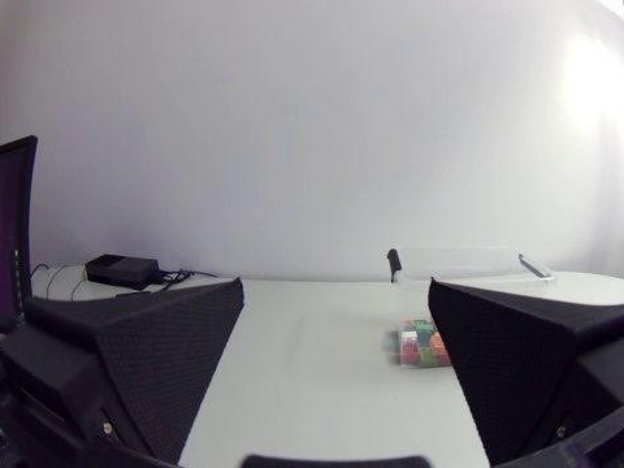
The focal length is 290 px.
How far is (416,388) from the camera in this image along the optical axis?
403 millimetres

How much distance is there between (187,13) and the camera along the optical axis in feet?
2.196

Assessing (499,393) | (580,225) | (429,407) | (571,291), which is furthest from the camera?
(580,225)

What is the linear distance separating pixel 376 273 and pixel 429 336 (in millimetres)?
417

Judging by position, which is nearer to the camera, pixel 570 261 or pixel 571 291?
pixel 571 291

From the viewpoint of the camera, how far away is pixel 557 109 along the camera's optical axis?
0.664 m

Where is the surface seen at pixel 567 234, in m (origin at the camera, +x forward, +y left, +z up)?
(0.774, -0.920, -0.024)

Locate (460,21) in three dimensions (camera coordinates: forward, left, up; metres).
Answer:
(0.626, -0.435, 0.631)

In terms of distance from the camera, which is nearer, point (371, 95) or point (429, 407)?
point (429, 407)

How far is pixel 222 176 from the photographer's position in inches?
31.45

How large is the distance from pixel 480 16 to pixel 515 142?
42.2cm

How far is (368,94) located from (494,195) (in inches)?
19.02

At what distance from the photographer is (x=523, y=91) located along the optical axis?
2.182ft

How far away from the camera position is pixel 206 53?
70.6 cm

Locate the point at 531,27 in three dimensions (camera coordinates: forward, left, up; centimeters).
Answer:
(59.3, -72.3, 68.0)

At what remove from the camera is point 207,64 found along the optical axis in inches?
28.14

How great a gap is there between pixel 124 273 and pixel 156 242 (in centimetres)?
17.0

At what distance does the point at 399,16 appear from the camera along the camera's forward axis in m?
0.642

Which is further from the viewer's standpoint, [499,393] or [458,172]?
[458,172]

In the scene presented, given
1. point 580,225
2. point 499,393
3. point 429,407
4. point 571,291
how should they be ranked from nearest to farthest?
1. point 499,393
2. point 429,407
3. point 571,291
4. point 580,225

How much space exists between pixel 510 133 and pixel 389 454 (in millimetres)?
878

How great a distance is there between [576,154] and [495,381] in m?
1.122

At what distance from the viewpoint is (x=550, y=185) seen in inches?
28.96
